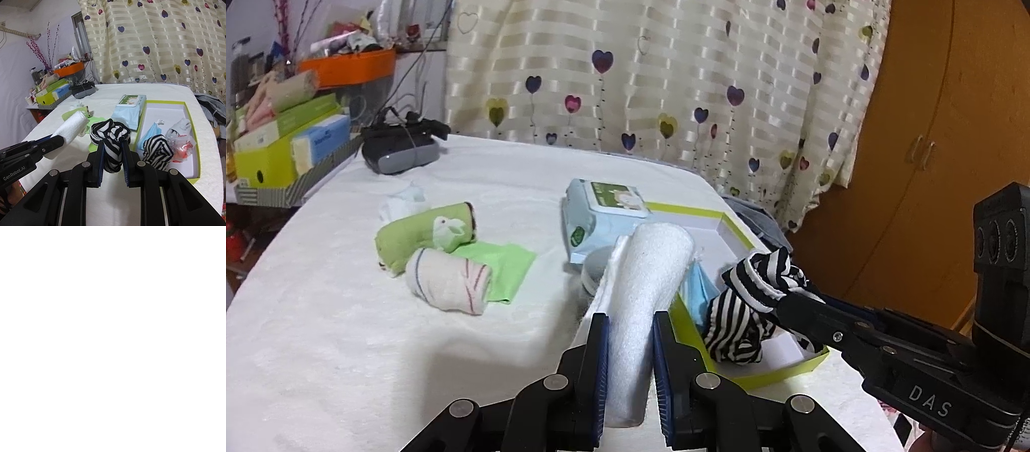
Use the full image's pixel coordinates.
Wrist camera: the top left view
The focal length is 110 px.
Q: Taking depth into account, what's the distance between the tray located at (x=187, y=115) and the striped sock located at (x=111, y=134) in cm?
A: 29
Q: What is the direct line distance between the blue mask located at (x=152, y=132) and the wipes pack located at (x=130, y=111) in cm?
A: 9
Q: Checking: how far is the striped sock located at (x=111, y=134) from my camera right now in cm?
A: 12
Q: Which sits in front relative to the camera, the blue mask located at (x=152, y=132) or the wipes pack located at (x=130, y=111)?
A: blue mask
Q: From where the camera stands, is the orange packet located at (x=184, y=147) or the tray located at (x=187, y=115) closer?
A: orange packet
